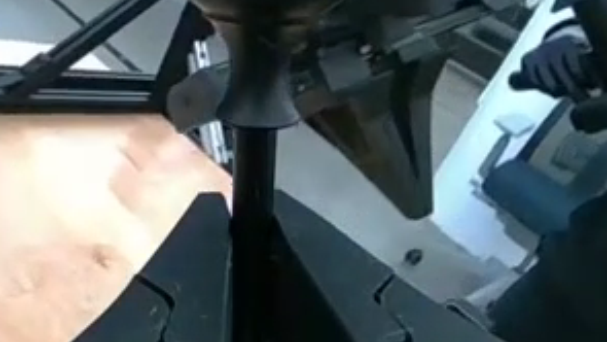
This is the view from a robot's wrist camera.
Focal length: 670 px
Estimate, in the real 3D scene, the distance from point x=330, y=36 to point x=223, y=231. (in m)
0.220 m
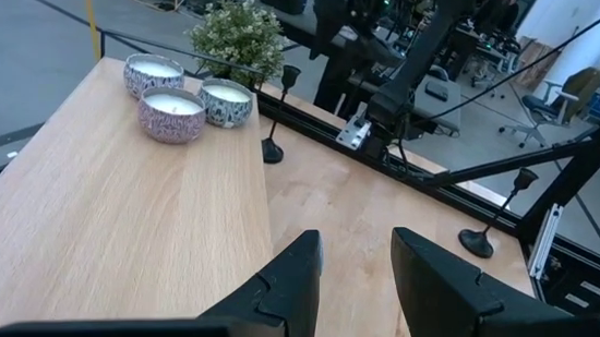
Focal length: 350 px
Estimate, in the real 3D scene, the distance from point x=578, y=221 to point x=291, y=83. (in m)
3.512 m
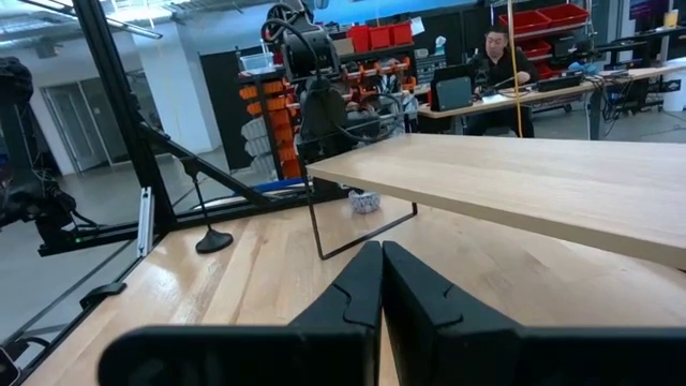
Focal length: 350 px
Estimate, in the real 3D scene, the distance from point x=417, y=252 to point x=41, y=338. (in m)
0.522 m
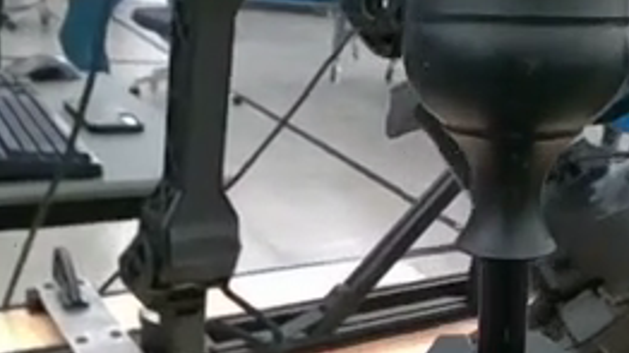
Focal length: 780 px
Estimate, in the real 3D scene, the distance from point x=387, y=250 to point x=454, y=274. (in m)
0.179 m
